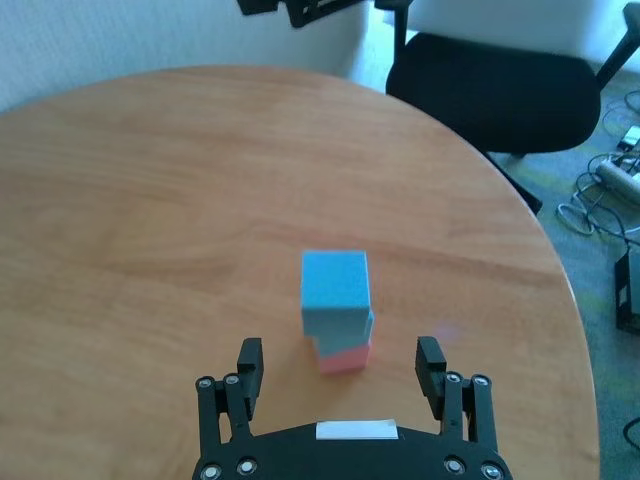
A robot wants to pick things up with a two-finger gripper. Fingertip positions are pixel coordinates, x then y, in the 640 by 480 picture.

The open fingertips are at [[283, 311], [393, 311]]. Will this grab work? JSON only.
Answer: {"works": true}

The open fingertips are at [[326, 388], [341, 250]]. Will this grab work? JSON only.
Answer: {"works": true}

